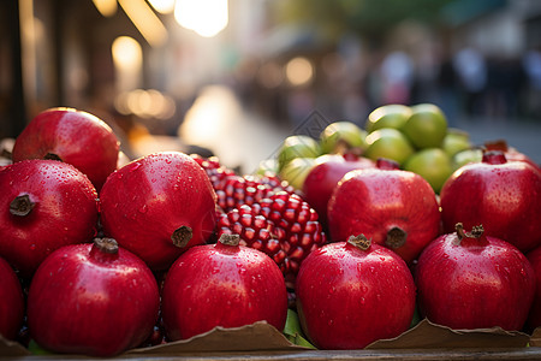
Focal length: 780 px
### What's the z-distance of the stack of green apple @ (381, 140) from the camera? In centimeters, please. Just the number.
80.6

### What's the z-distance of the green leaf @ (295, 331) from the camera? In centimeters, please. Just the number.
56.0

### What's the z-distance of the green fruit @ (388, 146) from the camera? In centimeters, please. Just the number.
80.1

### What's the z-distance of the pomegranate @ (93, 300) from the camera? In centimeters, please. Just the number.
49.0

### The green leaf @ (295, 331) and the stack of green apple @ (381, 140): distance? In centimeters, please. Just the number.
30.4

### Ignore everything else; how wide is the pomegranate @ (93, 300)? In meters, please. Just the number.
0.083

